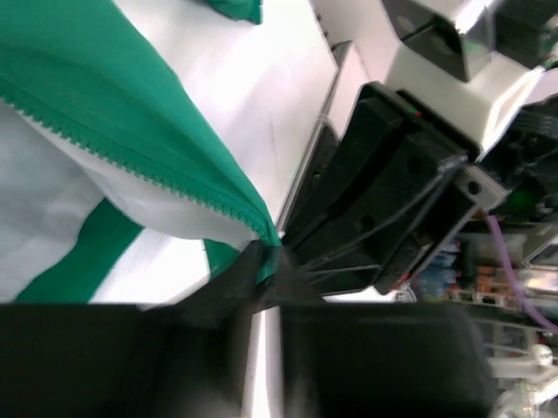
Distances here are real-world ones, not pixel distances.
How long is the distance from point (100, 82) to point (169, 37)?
0.588ft

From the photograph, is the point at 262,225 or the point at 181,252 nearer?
the point at 262,225

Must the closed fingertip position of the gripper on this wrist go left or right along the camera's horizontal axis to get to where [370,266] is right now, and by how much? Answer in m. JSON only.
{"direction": "right", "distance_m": 0.059}

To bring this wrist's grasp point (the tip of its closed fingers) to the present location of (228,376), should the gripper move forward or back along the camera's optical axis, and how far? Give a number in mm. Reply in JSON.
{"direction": "back", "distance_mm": 72}

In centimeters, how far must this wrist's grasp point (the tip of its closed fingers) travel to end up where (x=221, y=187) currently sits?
3.4

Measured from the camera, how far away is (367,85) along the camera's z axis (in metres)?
0.17

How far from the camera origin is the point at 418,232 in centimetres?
17.7

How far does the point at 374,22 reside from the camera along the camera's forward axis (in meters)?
0.57

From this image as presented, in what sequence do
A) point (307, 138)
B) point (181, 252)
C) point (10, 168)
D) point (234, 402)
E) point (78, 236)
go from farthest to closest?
1. point (307, 138)
2. point (181, 252)
3. point (78, 236)
4. point (10, 168)
5. point (234, 402)

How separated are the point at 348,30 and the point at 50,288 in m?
0.60

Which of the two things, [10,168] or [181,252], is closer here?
[10,168]

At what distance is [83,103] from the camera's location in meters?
0.15

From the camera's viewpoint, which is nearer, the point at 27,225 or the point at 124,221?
the point at 27,225

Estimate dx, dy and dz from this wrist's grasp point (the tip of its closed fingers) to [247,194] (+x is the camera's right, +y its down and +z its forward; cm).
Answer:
(-0.8, -2.5, 0.4)

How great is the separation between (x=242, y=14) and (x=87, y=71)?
0.906ft

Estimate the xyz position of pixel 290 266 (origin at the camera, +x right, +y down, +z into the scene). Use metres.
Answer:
(0.004, 0.018, 0.112)

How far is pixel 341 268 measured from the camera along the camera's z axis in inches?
7.49

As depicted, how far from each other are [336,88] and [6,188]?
18.87 inches

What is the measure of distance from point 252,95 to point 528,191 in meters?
0.29

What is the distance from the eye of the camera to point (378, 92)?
0.16m

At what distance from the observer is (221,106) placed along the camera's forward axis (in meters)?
0.35

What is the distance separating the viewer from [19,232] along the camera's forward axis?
211mm

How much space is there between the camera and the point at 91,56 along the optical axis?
0.15 meters

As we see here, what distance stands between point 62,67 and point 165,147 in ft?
0.19

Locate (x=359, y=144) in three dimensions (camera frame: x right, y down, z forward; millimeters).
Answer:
(38, -32, 162)

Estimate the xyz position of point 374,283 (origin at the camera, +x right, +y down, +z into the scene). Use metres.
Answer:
(0.058, 0.043, 0.207)

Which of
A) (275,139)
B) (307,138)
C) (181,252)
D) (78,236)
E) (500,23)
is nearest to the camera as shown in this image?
(500,23)
